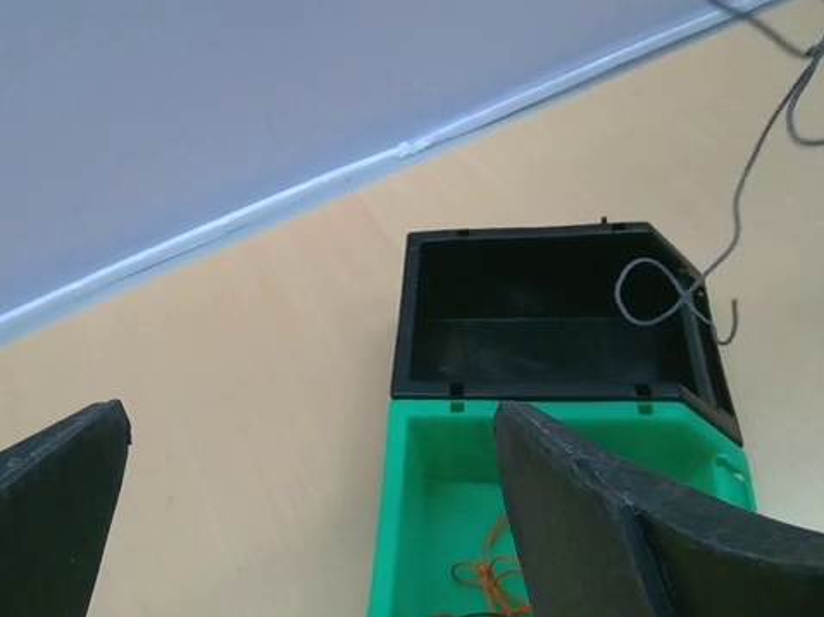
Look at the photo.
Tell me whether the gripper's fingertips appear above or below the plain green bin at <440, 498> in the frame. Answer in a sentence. In the frame, the gripper's fingertips are above the plain green bin at <440, 498>.
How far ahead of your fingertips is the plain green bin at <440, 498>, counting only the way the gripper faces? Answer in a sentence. For the fingertips to be even with the plain green bin at <440, 498>, the arm must advance 3.5 in.
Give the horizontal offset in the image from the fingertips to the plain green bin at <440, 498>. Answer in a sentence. Laterally, the plain green bin at <440, 498> lies away from the gripper tips by 2.6 in to the right.
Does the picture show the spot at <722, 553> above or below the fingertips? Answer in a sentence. The spot at <722, 553> appears below the fingertips in the picture.
